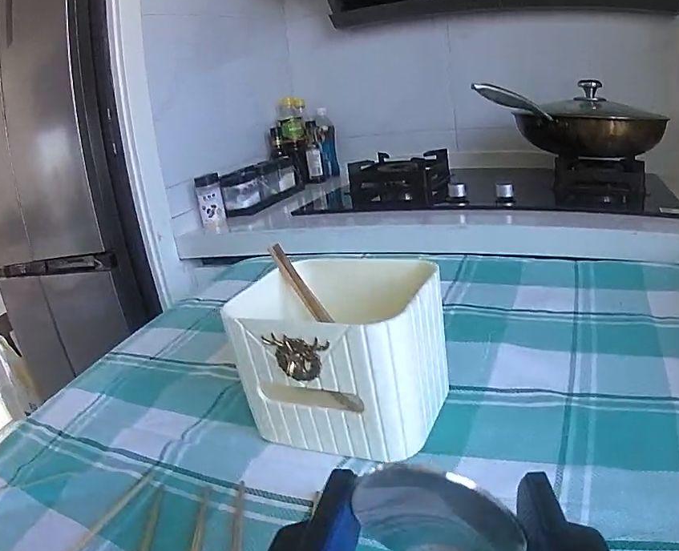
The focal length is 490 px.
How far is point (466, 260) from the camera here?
0.731 meters

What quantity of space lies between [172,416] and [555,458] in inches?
14.90

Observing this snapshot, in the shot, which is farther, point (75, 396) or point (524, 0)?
point (524, 0)

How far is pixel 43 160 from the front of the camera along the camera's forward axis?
3.561 ft

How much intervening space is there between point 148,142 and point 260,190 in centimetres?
29.9

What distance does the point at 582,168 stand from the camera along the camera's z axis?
843 mm

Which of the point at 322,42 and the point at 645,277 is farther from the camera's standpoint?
the point at 322,42

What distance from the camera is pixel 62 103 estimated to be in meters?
0.980

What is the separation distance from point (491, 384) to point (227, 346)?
34.1 cm

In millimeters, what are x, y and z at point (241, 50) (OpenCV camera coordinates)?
(-276, -592, 1189)

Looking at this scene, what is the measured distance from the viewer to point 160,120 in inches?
38.25

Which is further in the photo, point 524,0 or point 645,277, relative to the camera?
point 524,0

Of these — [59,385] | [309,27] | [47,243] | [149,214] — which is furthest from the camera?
[59,385]

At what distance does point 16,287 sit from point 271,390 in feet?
4.761

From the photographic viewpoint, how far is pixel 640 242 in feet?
2.051

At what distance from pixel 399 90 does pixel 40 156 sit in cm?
96.8

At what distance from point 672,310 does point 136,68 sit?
102.2cm

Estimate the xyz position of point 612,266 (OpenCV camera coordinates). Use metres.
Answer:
(0.386, -0.023, 0.628)

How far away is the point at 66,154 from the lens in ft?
3.370

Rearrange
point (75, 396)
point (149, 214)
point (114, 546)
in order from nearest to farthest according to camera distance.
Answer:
point (114, 546), point (75, 396), point (149, 214)

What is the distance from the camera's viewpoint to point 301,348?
0.353 meters

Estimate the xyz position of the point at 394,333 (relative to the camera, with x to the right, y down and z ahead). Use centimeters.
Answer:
(3.7, 3.9, 32.9)

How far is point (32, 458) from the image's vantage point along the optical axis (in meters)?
0.456
